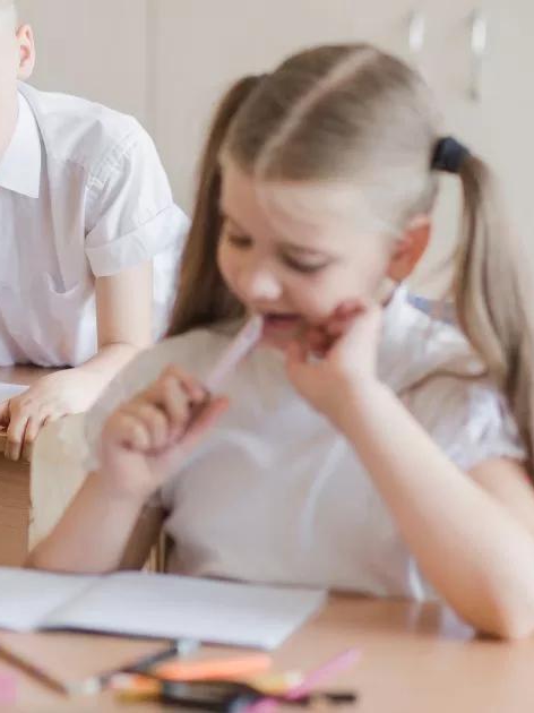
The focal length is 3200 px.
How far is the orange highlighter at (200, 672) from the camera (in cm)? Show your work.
Opposite edges: (111, 680), (272, 667)
Actual size ≈ 10.8 cm
Apparent size = sqrt((272 - 111)^2 + (680 - 667)^2) = 162 px
Depth = focal length * actual size / apparent size = 3200 * 10.8 / 162 = 213.3 cm
